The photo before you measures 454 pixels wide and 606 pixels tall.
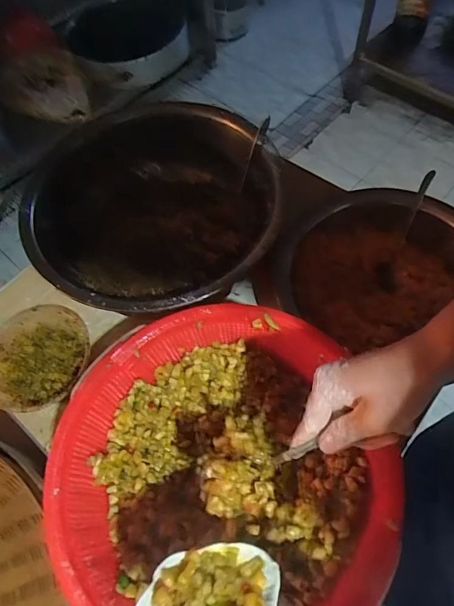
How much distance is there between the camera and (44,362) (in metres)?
0.562

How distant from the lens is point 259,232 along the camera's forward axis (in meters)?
0.559

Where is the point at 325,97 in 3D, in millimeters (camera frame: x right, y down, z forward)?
(455, -947, 1897)

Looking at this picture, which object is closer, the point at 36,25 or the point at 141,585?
the point at 141,585

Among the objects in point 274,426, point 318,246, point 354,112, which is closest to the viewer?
point 274,426

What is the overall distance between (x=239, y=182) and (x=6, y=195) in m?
1.303

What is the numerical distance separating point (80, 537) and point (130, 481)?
0.244ft

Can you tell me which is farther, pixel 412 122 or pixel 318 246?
pixel 412 122

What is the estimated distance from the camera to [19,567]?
17.86 inches

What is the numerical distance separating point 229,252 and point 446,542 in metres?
0.418

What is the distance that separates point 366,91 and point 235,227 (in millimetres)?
1585

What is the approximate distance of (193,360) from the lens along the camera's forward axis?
0.492 metres

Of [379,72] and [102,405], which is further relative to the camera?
[379,72]

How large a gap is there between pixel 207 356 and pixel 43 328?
0.830 feet

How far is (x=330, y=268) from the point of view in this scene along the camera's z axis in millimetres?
573

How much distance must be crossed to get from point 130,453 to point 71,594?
0.136 metres

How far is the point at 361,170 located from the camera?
5.591ft

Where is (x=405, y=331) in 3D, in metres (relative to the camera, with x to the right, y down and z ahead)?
(0.221, 0.035, 0.508)

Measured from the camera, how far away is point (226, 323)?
0.468 metres

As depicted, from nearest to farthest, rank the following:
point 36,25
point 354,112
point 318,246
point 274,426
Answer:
point 274,426 → point 318,246 → point 36,25 → point 354,112

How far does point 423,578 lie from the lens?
20.66 inches

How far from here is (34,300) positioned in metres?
0.631

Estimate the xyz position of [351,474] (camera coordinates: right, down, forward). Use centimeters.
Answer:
(12.0, 16.5, 39.6)
